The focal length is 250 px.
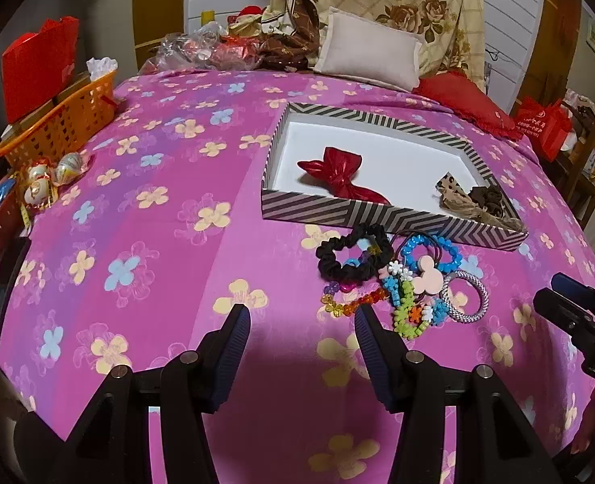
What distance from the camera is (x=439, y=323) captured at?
177mm

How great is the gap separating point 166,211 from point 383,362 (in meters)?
0.243

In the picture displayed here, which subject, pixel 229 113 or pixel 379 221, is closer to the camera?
pixel 379 221

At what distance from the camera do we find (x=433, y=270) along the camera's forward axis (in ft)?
0.639

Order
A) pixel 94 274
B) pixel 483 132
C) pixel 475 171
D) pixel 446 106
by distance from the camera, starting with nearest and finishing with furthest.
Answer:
1. pixel 94 274
2. pixel 475 171
3. pixel 483 132
4. pixel 446 106

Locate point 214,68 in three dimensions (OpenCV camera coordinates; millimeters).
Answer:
(-288, -596, 666)

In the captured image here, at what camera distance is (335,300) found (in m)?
0.187

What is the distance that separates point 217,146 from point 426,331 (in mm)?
332

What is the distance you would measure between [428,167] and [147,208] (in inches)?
15.03

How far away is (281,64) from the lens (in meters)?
0.735

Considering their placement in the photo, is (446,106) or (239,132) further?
(446,106)

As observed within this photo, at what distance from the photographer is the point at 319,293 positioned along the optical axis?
0.628 ft

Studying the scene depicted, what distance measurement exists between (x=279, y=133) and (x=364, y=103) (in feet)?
0.918

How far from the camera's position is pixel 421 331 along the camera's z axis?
164mm

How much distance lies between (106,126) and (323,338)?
0.590 metres

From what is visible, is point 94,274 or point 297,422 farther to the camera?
point 94,274

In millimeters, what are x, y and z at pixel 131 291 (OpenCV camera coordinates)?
(-143, 42, 176)

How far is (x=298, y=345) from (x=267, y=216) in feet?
0.395

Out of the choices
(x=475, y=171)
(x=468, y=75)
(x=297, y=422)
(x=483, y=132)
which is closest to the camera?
(x=297, y=422)

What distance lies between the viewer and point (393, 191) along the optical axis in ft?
0.909

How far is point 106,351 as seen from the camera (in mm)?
140

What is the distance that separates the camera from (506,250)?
23.7 cm

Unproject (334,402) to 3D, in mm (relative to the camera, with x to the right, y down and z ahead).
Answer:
(24, 107, 139)
